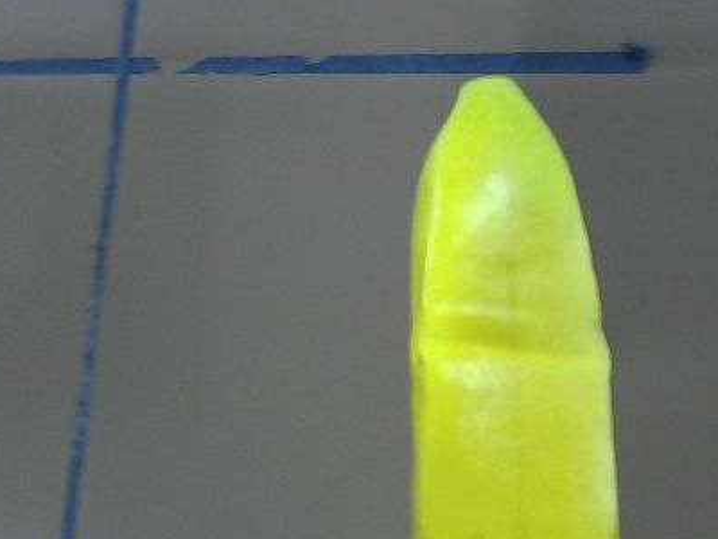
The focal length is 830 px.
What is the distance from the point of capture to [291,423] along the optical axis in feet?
1.448

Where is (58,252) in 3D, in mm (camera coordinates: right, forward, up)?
(-183, 530, 10)

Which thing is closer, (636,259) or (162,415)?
(636,259)

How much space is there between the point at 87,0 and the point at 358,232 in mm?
244

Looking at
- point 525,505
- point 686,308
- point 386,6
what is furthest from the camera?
point 386,6

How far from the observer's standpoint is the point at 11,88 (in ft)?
1.847

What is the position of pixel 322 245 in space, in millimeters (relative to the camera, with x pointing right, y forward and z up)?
(-19, 444, 13)

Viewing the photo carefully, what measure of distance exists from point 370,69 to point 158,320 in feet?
0.611

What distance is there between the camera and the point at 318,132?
45.3cm

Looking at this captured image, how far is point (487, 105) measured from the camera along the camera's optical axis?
0.160m

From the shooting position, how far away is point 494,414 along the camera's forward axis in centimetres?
13.3

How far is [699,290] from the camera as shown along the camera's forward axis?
0.353m

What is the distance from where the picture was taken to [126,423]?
492 millimetres

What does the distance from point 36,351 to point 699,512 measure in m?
0.396

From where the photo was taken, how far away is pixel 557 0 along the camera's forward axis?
15.69 inches

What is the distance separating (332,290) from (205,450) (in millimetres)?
117

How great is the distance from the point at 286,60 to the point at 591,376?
0.365 meters

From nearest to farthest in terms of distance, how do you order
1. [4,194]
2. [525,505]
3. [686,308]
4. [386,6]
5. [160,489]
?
[525,505] < [686,308] < [386,6] < [160,489] < [4,194]

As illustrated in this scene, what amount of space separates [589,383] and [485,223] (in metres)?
0.033

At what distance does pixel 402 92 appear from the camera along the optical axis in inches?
17.00

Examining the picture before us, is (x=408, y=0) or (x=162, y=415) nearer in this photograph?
(x=408, y=0)

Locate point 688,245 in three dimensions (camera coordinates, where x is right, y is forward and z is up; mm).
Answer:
(145, 357, 11)

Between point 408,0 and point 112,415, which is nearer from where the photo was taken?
point 408,0
